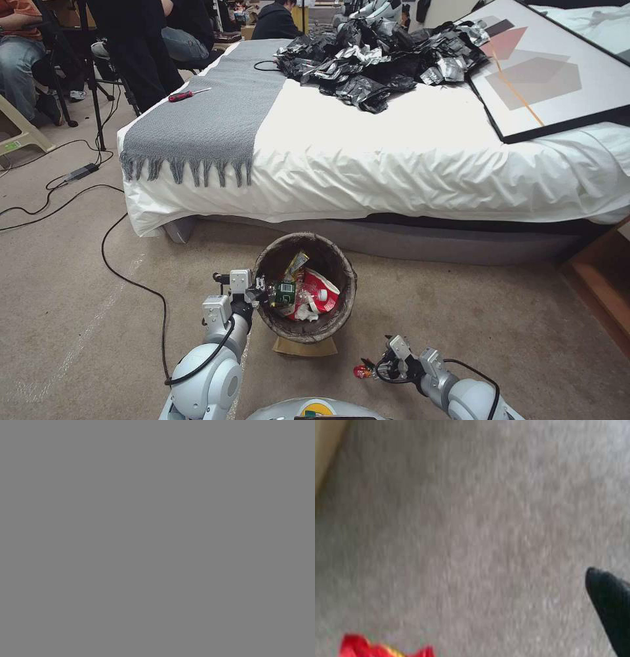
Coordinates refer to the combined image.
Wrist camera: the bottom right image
Check which of point x=345, y=566 and point x=602, y=435 is farther from the camera.
Answer: point x=602, y=435
For this image, determine the depth of point x=627, y=504.
Answer: 10.4 inches
quick q: point x=428, y=580 farther from cam than point x=600, y=475? Return a boolean.
Answer: false
